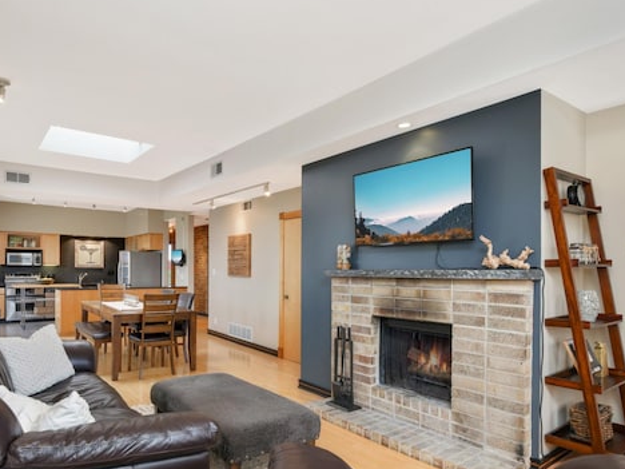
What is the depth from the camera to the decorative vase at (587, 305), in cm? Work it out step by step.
Edge pixels: (587, 290), (591, 322)
Real size across the view ≈ 20.7 cm
Size in the image = sqrt((591 - 587)^2 + (322 - 290)^2) = 32 px
Focal length ≈ 430 px
Depth = focal length * real size / size in the image = 430 * 20.7 / 32 = 278.2 cm
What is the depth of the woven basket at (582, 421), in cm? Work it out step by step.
Edge pixels: (568, 421), (612, 421)
Real size across the view ≈ 28.3 cm
Size in the image = 612 - 568 = 44 px
Depth = focal length * real size / size in the image = 430 * 28.3 / 44 = 276.6 cm
